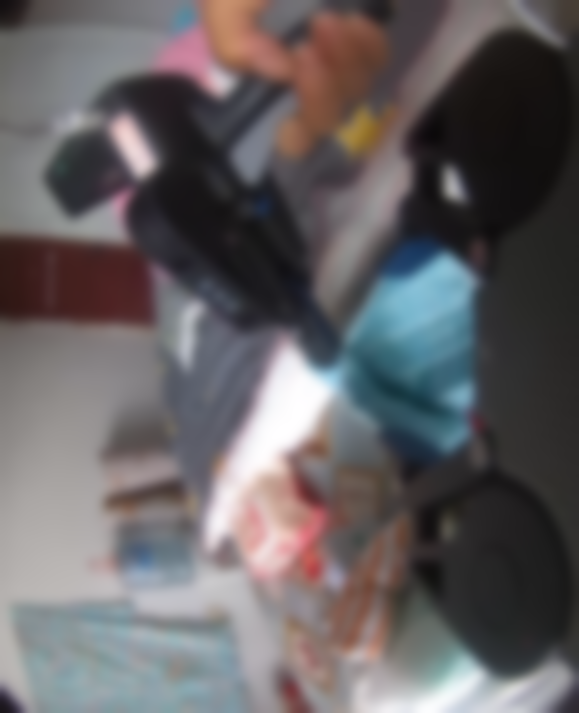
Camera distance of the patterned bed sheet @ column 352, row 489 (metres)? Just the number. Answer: 0.325
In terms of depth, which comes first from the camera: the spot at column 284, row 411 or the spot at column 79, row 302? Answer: spot at column 284, row 411
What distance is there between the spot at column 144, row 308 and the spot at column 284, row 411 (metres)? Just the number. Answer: 2.818
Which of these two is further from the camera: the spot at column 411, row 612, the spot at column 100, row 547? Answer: spot at column 100, row 547
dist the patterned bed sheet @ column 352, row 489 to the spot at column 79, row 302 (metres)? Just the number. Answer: 2.965
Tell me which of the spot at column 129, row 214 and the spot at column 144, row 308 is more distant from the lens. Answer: spot at column 144, row 308
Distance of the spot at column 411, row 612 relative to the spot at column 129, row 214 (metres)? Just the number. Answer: 0.263
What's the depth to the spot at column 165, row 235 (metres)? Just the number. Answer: 0.107
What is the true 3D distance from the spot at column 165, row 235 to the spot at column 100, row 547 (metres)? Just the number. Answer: 1.941
